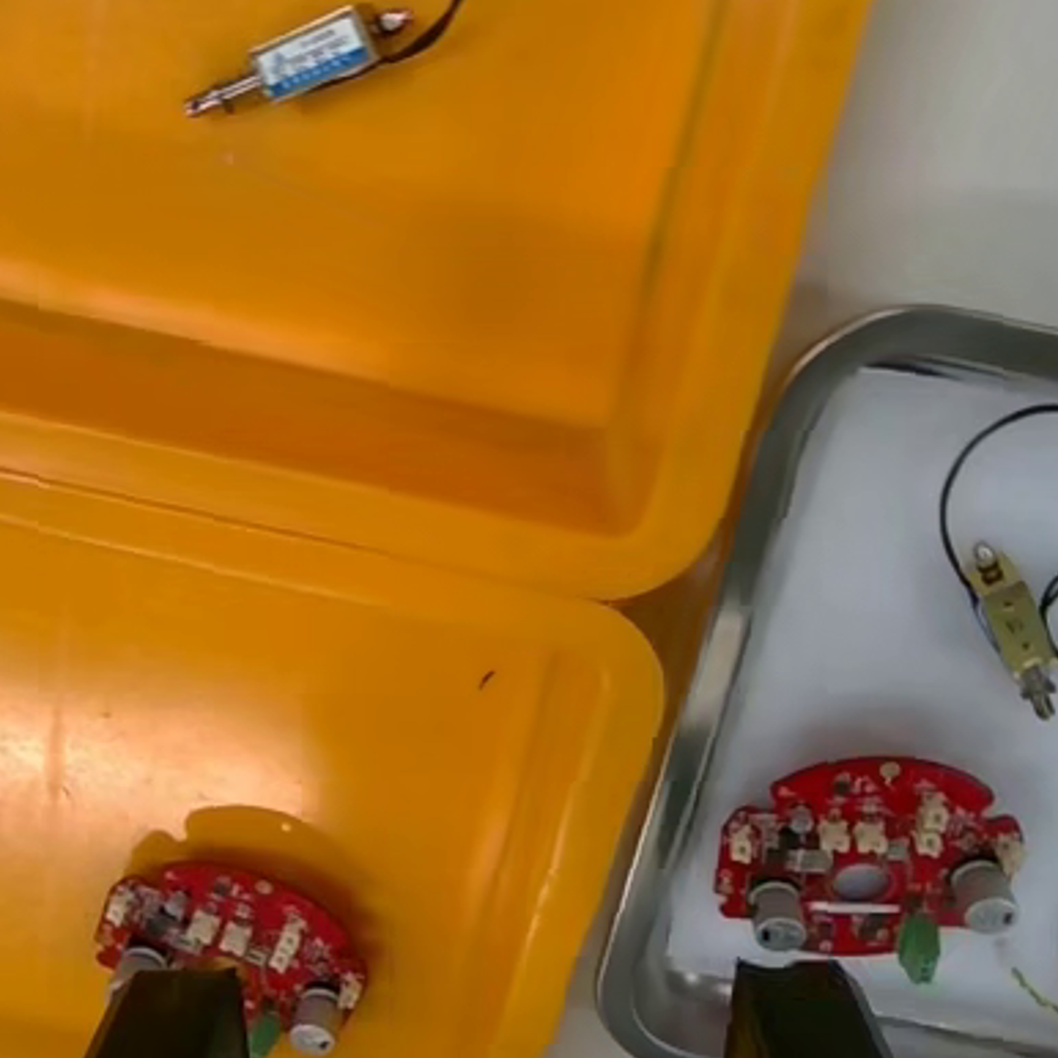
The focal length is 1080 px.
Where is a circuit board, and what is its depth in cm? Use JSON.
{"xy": [856, 856], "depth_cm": 33.4}
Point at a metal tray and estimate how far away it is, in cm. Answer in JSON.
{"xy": [650, 1007], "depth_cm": 35.1}
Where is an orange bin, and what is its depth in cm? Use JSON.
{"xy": [327, 483], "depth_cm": 24.2}
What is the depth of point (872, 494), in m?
0.30
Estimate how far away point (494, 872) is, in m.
0.35
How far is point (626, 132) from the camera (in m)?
0.27
